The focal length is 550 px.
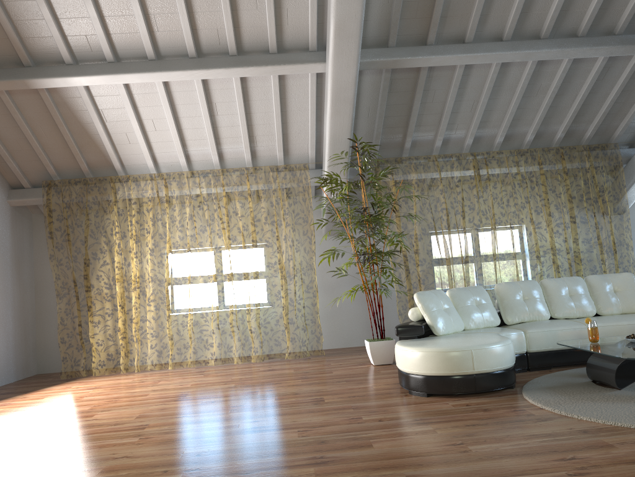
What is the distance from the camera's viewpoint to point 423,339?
4708 millimetres

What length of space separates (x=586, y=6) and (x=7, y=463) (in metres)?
6.57

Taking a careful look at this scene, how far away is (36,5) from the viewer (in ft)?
17.2

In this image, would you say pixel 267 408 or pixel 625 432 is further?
pixel 267 408

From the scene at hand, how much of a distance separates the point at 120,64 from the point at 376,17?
2.71 metres

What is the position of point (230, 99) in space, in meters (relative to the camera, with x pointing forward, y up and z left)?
(6.48, 1.64, 1.03)

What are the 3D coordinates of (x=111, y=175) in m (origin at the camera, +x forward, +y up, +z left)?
(7.44, 0.85, 2.78)

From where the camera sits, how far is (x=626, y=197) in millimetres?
12348

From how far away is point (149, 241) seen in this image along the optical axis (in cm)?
1449

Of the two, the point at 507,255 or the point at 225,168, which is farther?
the point at 507,255

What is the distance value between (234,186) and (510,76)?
908 centimetres

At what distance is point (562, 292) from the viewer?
547cm

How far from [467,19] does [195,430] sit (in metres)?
4.85

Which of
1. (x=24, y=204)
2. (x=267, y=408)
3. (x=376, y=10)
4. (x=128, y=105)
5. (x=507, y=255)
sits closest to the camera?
(x=267, y=408)

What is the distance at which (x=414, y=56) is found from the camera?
19.3 feet

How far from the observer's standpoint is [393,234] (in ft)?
19.4

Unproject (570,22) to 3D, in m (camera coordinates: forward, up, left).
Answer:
(6.00, 2.35, -2.76)

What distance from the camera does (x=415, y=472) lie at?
2.54 metres

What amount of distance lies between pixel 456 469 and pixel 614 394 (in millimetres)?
1773

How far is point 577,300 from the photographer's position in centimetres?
543

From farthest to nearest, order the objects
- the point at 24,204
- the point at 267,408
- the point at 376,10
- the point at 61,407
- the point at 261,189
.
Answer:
the point at 261,189
the point at 24,204
the point at 376,10
the point at 61,407
the point at 267,408

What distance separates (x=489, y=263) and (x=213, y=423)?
30.1 feet
